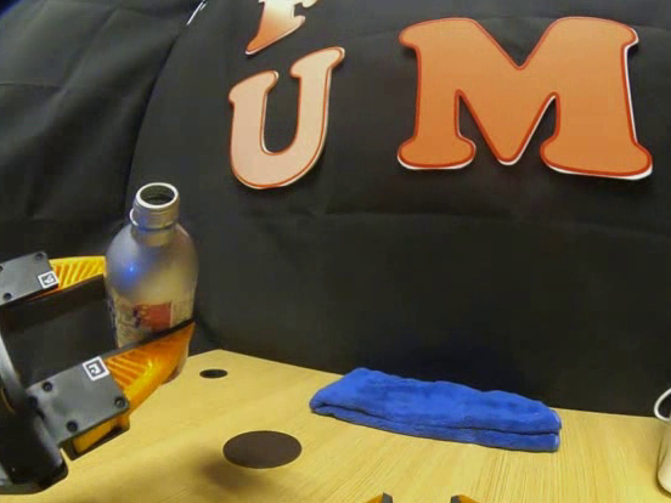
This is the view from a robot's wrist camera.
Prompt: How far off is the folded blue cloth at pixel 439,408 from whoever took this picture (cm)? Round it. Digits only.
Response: 48

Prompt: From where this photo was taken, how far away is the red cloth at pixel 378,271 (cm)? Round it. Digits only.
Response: Can't see any red cloth

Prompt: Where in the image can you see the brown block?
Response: No brown block visible

